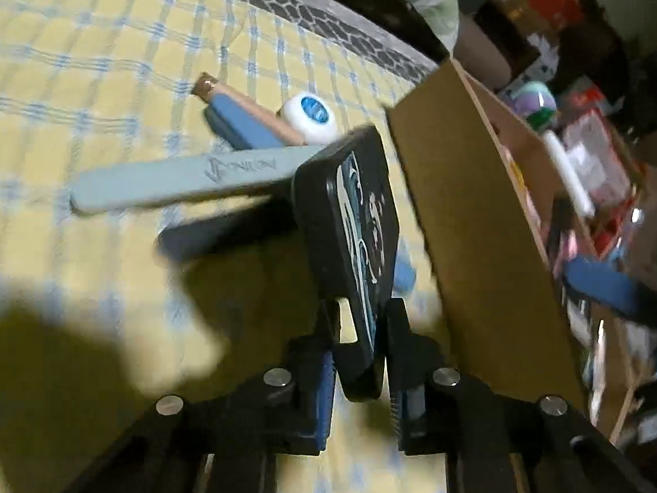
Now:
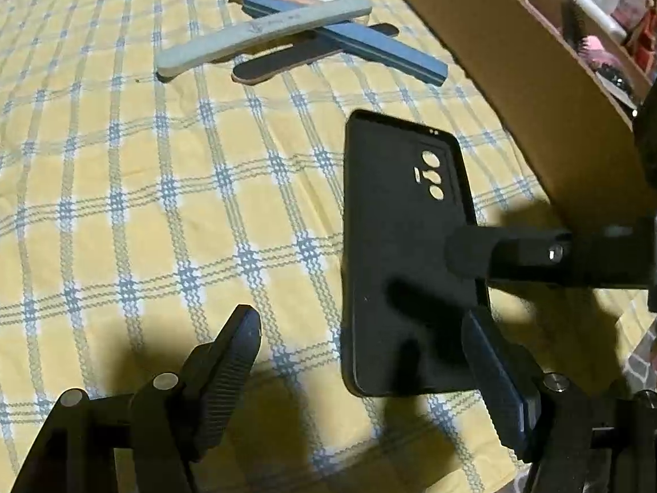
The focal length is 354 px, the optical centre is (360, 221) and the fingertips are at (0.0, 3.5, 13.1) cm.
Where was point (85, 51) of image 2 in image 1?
out of view
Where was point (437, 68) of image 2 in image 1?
[405, 276]
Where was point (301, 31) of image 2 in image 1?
[266, 186]
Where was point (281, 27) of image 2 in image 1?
[246, 180]
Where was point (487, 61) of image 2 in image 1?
[460, 263]
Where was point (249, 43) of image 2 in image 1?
[195, 194]
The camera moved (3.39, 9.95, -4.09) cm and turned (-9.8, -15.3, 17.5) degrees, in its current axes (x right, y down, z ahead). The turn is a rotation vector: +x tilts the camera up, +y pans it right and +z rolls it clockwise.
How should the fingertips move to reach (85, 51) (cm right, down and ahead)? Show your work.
Same point in image 1: out of view, so can't triangulate
Depth ~ 17.5 cm
Right of the camera ~ -20.0 cm
Down from the camera ~ -12.4 cm
From the fingertips = (right, down, depth) - fingertips = (-20.0, -12.4, 17.5) - (0.0, 3.5, 13.1) = (-20.0, -15.9, 4.4) cm
Would closing now pinch that exact spot? no
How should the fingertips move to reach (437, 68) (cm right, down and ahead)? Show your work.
Same point in image 1: (405, 276)
Lens distortion: too large to triangulate
Depth ~ 25.6 cm
Right of the camera ~ 6.1 cm
Down from the camera ~ -12.1 cm
From the fingertips = (right, down, depth) - fingertips = (6.1, -12.1, 25.6) - (0.0, 3.5, 13.1) = (6.1, -15.6, 12.5) cm
Would closing now pinch that exact spot? no
